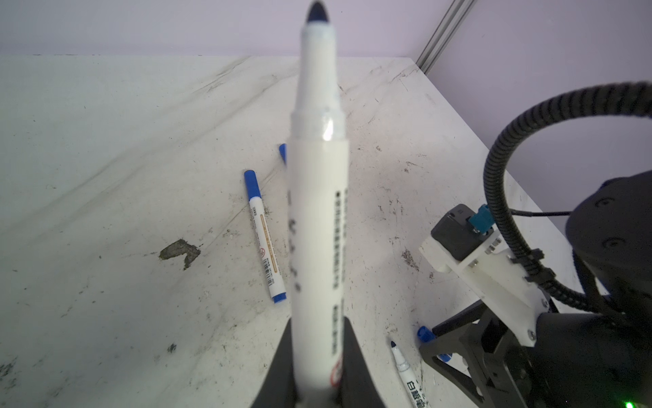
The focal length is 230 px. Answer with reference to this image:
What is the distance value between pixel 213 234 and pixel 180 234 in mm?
29

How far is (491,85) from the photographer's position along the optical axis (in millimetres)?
508

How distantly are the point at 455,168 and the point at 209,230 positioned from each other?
410 mm

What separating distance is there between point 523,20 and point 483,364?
584 millimetres

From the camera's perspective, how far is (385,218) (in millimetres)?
309

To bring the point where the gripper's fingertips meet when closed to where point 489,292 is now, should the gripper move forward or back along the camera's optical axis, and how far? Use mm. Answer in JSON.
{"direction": "forward", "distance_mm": 67}

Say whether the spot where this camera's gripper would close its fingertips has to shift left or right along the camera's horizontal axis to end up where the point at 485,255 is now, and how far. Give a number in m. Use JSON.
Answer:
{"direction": "right", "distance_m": 0.121}

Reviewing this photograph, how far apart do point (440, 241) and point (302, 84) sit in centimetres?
17.8

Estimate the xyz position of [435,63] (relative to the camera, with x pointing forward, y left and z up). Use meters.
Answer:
(0.595, -0.300, 0.331)

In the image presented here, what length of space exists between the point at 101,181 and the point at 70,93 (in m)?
0.12

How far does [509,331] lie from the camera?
0.16 metres

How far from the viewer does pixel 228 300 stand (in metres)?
0.21

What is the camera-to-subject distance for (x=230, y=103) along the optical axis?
1.047 feet

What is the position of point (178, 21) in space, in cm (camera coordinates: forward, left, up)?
(30.5, 18.8, 22.2)

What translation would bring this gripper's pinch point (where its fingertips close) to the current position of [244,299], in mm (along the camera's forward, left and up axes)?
(119, 70, -34)

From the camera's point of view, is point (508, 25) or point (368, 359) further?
point (508, 25)

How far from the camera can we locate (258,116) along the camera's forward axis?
0.33 meters

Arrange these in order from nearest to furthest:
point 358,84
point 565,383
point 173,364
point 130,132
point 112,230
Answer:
point 565,383 → point 173,364 → point 112,230 → point 130,132 → point 358,84

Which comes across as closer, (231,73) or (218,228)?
(218,228)

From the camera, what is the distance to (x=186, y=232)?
225mm

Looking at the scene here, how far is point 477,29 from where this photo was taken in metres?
0.51

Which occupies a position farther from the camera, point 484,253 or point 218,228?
point 218,228

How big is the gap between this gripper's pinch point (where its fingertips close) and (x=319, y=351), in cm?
4.0

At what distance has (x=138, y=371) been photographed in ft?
0.56

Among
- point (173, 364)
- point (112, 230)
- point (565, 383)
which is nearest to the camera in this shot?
point (565, 383)

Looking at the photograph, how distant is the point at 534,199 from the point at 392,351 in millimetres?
473

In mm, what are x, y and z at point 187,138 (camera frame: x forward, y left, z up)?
(274, 158, 69)
